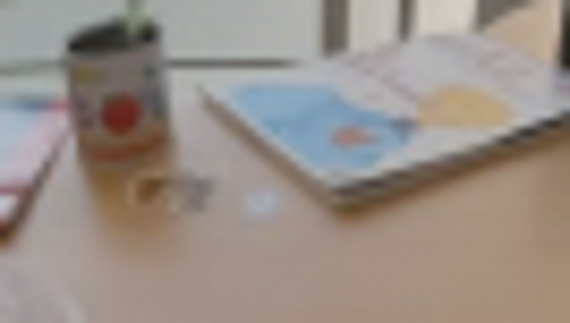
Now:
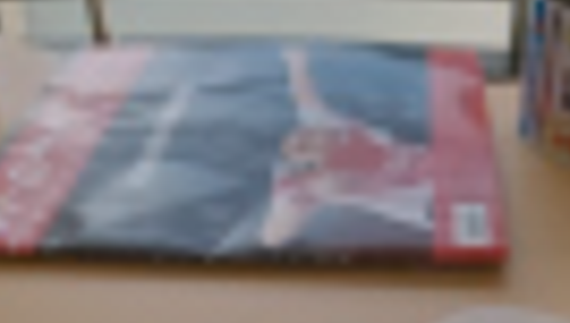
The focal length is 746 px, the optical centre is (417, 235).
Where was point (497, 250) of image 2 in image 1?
[8, 222]
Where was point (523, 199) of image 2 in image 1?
[53, 192]
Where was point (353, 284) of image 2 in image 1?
out of view
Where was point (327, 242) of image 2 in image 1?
out of view
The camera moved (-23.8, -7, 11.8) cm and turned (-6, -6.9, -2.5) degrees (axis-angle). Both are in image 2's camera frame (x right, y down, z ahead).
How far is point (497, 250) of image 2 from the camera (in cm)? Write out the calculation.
Same point in image 1: (8, 222)
Lens distortion: too large to triangulate
Depth ≈ 32.0 cm
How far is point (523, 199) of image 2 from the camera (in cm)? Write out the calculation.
Same point in image 1: (53, 192)
Lens distortion: too large to triangulate
Depth ≈ 36.0 cm
